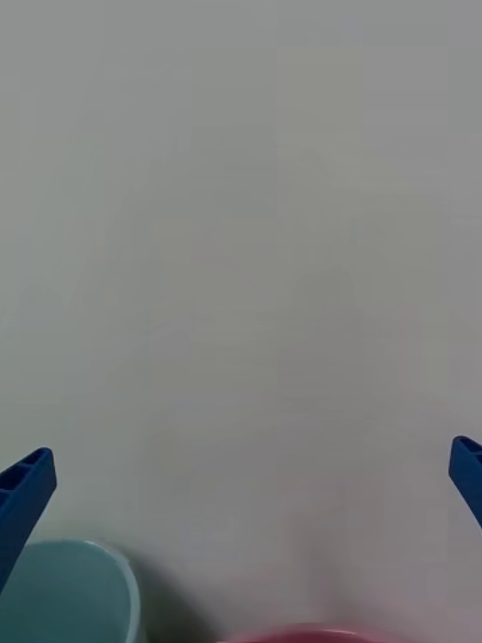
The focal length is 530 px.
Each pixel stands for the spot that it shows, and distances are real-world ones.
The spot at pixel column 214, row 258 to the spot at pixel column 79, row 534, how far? I get 22cm.
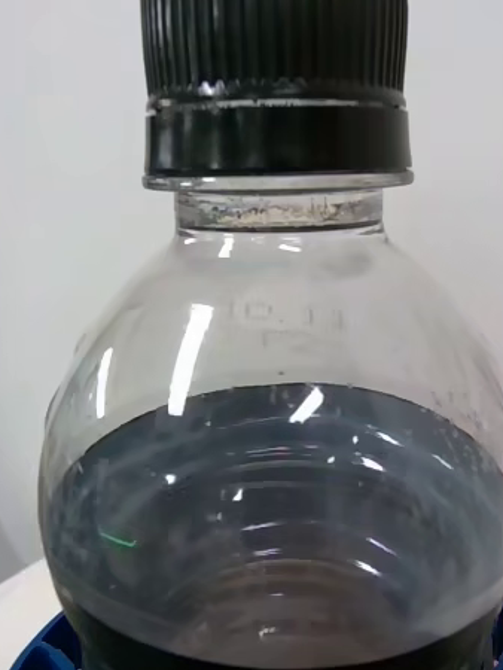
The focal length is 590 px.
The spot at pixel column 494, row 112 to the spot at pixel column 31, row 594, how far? I get 90cm.
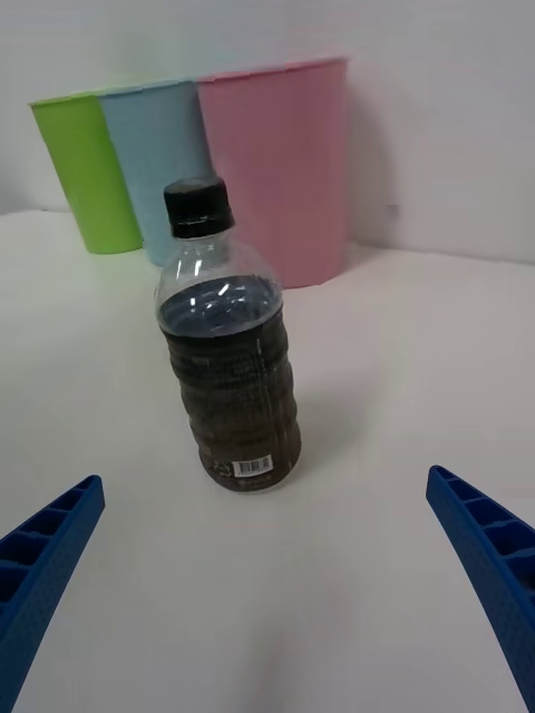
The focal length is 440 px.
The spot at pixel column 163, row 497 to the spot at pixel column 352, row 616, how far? I get 14cm.
